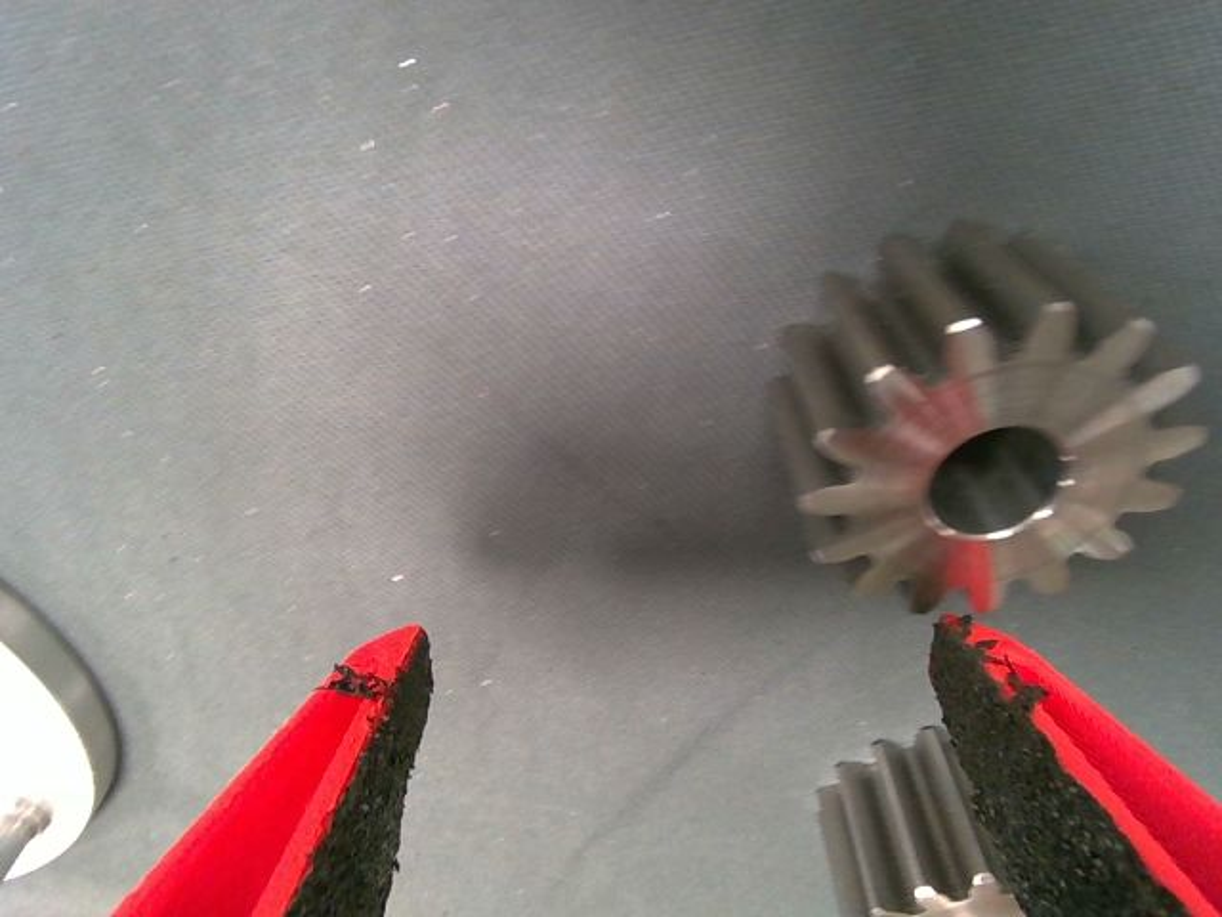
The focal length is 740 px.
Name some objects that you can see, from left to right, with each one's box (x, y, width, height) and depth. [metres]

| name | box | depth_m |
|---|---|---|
| white round metal object | [0, 586, 118, 293] | 0.132 |
| metal gear | [771, 224, 436, 387] | 0.076 |
| metal gear | [817, 728, 206, 189] | 0.139 |

